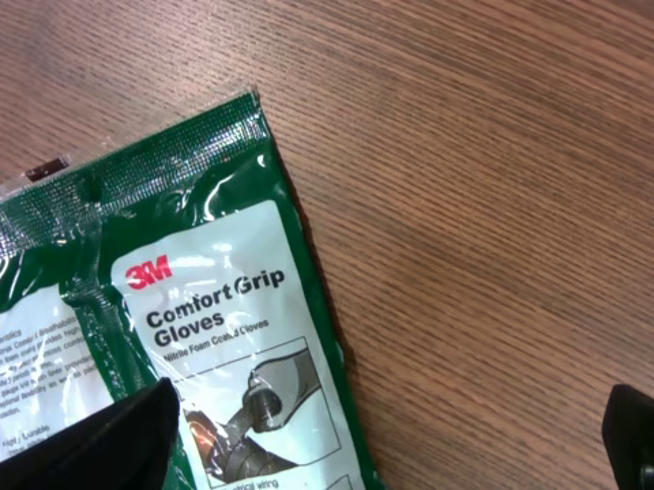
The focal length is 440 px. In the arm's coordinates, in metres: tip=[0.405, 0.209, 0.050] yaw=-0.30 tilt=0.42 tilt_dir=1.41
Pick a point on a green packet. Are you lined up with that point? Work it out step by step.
Green packet: at (139, 276)
Spot straight below the gripper: (401, 341)
Gap right in the picture ≈ -0.089 m
Gap up in the picture ≈ 0.023 m
Picture right, in the arm's axes = (cos(yaw), sin(yaw)) = (cos(-0.30), sin(-0.30)) = (0.955, -0.296)
Picture up, in the arm's axes = (-sin(yaw), cos(yaw)) = (0.296, 0.955)
Move = gap right · picture right + gap up · picture up = -0.089 · (0.955, -0.296) + 0.023 · (0.296, 0.955) = (-0.078, 0.048) m
Goal = tip + move = (0.405, 0.209) + (-0.078, 0.048) = (0.327, 0.257) m
Length of the move = √((-0.078)² + 0.048²) = 0.092 m
Lined up (within 0.02 m)? 0.092 ≥ 0.02, so no
